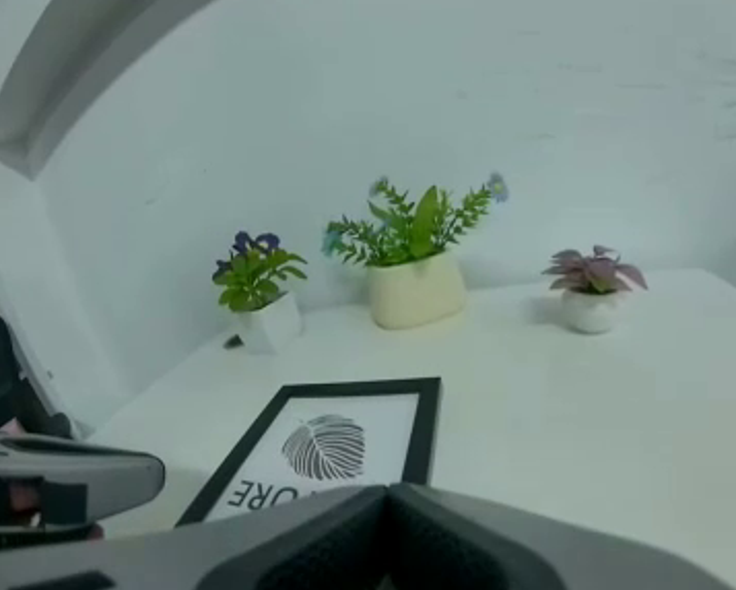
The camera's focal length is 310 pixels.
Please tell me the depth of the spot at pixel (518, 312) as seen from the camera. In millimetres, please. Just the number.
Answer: 350
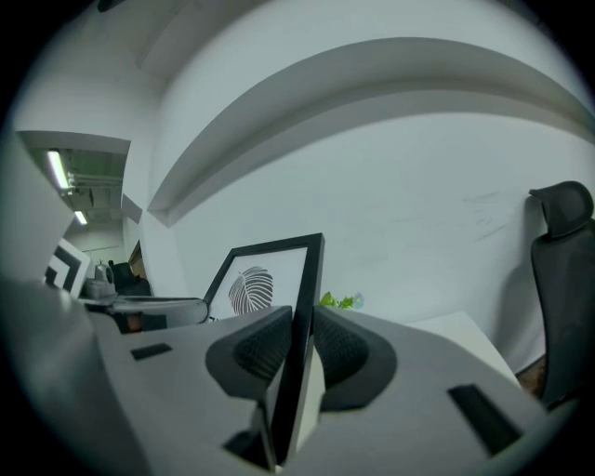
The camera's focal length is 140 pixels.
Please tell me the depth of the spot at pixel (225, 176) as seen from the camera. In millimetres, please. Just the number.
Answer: 548
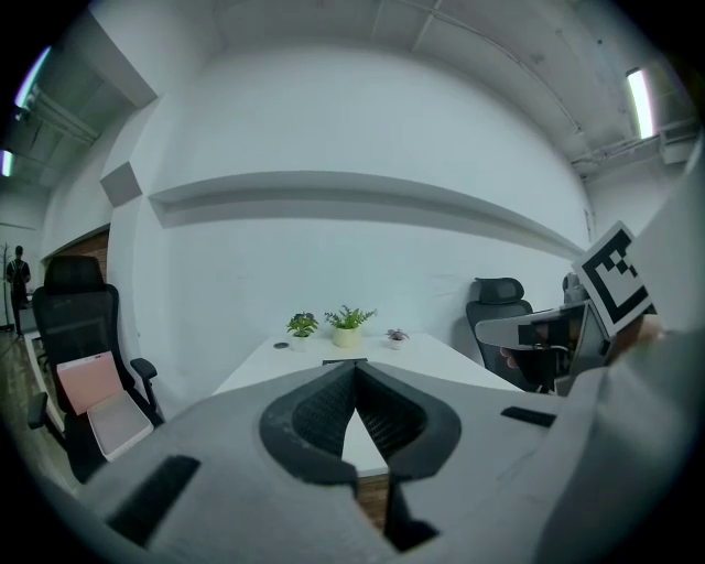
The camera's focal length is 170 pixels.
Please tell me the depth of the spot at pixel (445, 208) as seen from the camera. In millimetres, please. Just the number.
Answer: 895
